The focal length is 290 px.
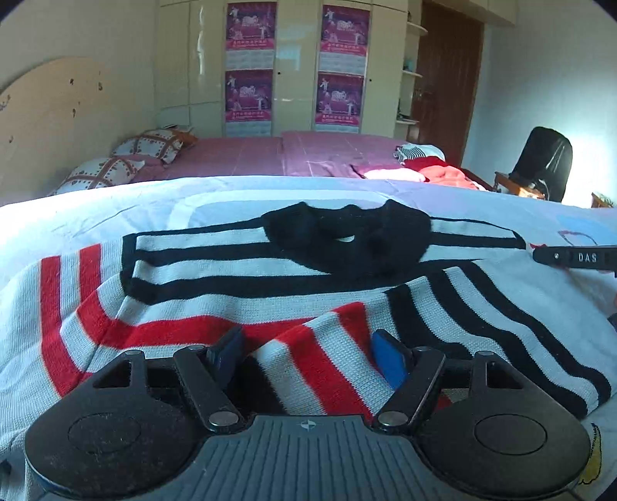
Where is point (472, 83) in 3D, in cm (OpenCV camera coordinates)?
(188.5, -213.4, 242.0)

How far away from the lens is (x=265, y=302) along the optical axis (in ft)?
0.573

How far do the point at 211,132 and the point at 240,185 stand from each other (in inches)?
87.14

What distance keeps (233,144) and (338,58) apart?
1212 millimetres

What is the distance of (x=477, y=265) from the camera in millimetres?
203

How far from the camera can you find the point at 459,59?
7.339 ft

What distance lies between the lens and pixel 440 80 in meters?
2.413

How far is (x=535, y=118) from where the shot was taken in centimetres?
182.1

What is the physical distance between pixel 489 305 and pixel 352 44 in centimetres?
247.4

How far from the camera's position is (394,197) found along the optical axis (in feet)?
1.050

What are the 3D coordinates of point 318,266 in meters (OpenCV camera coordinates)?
(0.006, -0.002, 0.206)

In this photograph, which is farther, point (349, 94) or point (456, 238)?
point (349, 94)

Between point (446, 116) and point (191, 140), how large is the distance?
8.903 ft

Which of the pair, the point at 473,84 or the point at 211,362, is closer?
the point at 211,362

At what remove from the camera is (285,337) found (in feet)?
0.438

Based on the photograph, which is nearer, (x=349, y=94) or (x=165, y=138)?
(x=165, y=138)

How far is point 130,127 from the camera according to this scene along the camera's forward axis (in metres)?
1.483

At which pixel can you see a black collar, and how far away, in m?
(396, 234), 0.241 m
